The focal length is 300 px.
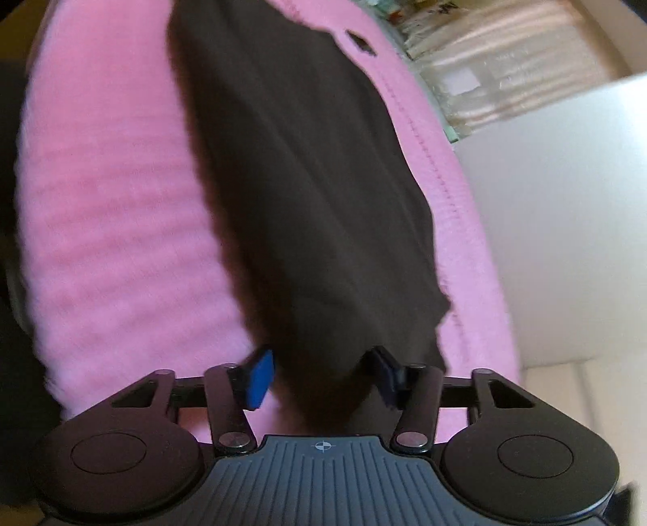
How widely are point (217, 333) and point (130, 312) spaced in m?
0.04

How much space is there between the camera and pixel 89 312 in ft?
0.31

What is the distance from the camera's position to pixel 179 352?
0.12 meters

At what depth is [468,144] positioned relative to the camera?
1.05 meters

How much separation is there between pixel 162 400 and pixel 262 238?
9.3cm

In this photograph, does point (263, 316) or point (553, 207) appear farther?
point (553, 207)

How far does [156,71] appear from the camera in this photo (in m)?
0.14

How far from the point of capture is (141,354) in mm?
107

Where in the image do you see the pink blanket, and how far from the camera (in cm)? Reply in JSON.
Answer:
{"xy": [113, 202], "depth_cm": 11.3}

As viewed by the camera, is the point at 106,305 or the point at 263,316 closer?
the point at 106,305

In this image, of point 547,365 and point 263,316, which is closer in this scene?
point 263,316

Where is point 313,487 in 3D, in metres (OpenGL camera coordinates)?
(-0.003, -0.037, -0.045)

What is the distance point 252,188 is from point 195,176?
0.04 metres

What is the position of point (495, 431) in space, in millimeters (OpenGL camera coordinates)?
(38, -34, -54)

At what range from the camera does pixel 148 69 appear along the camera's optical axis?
5.33 inches

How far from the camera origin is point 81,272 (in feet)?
0.31

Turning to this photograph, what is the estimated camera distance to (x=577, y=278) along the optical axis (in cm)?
90.2

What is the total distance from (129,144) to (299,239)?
0.359 feet
